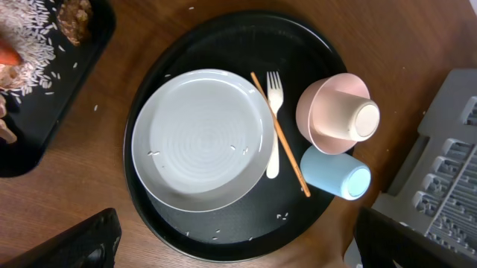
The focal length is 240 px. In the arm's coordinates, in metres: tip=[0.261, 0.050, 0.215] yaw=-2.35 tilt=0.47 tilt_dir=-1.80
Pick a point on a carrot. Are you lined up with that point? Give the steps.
Carrot: at (10, 59)
Going straight down, the gripper lands at: (165, 124)
Offset right in the picture ≈ -0.135 m
Offset up in the picture ≈ 0.071 m
Picture right, in the arm's axes = (cos(yaw), sin(yaw)) = (cos(-2.35), sin(-2.35)) = (-0.703, -0.711)
Picture up, in the arm's axes = (-sin(yaw), cos(yaw)) = (0.711, -0.703)
Move = offset right · picture right + offset up · picture up = -0.135 · (-0.703, -0.711) + 0.071 · (0.711, -0.703) = (0.145, 0.046) m
New position = tip + move = (0.261, 0.050) + (0.145, 0.046) = (0.406, 0.096) m
Distance to move = √(0.145² + 0.046²) = 0.152 m
Lined up (within 0.02 m)? 0.152 ≥ 0.02, so no
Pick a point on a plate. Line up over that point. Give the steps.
Plate: at (203, 132)
Going straight down, the gripper lands at: (165, 124)
Offset right in the picture ≈ 0.047 m
Offset up in the picture ≈ -0.014 m
Picture right, in the arm's axes = (cos(yaw), sin(yaw)) = (cos(-2.35), sin(-2.35)) = (-0.703, -0.711)
Picture up, in the arm's axes = (-sin(yaw), cos(yaw)) = (0.711, -0.703)
Move = offset right · picture right + offset up · picture up = 0.047 · (-0.703, -0.711) + (-0.014) · (0.711, -0.703) = (-0.043, -0.024) m
New position = tip + move = (0.261, 0.050) + (-0.043, -0.024) = (0.218, 0.026) m
Distance to move = √((-0.043)² + (-0.024)²) = 0.049 m
Lined up before the move (within 0.02 m)? 0.049 ≥ 0.02, so no
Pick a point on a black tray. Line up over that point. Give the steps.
Black tray: at (257, 41)
Going straight down, the gripper lands at: (165, 124)
Offset right in the picture ≈ 0.124 m
Offset up in the picture ≈ 0.107 m
Picture right, in the arm's axes = (cos(yaw), sin(yaw)) = (cos(-2.35), sin(-2.35)) = (-0.703, -0.711)
Picture up, in the arm's axes = (-sin(yaw), cos(yaw)) = (0.711, -0.703)
Move = offset right · picture right + offset up · picture up = 0.124 · (-0.703, -0.711) + 0.107 · (0.711, -0.703) = (-0.011, -0.163) m
New position = tip + move = (0.261, 0.050) + (-0.011, -0.163) = (0.250, -0.113) m
Distance to move = √((-0.011)² + (-0.163)²) = 0.163 m
Lined up before the move (within 0.02 m)? 0.163 ≥ 0.02, so no
